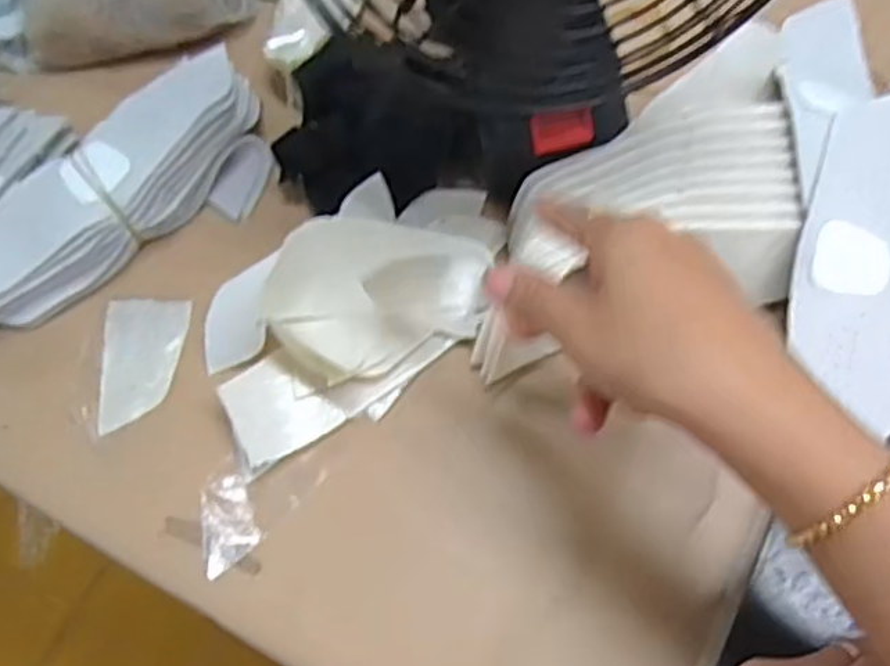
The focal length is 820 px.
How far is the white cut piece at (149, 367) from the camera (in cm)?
43.9
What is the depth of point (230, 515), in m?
0.41
